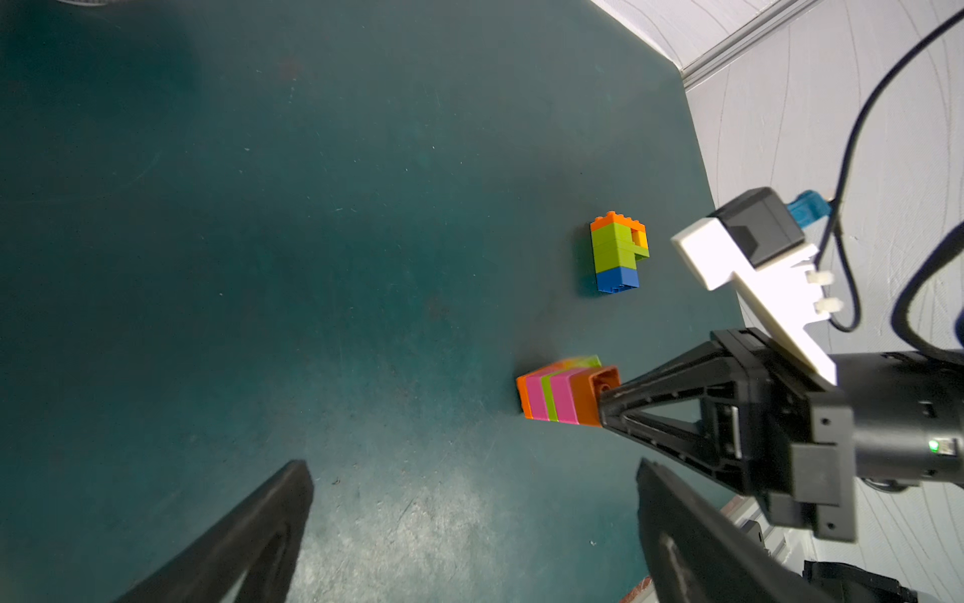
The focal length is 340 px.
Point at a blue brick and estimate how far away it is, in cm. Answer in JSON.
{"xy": [620, 279], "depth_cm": 34.9}
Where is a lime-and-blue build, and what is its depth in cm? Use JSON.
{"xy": [620, 245], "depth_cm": 35.9}
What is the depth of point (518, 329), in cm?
29.7
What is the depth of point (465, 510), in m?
0.236
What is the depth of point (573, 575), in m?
0.277
